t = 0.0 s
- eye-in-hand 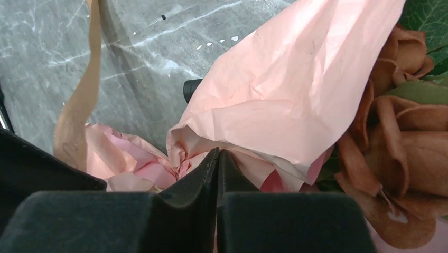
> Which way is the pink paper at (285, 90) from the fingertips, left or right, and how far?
32 millimeters to the right
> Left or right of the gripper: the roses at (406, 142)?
right
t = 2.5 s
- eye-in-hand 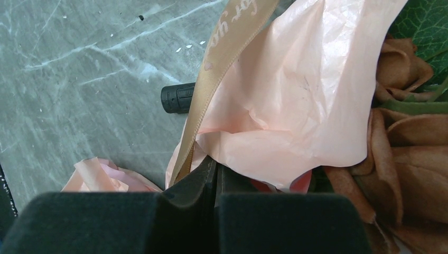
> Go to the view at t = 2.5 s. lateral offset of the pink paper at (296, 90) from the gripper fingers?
36 millimeters to the right
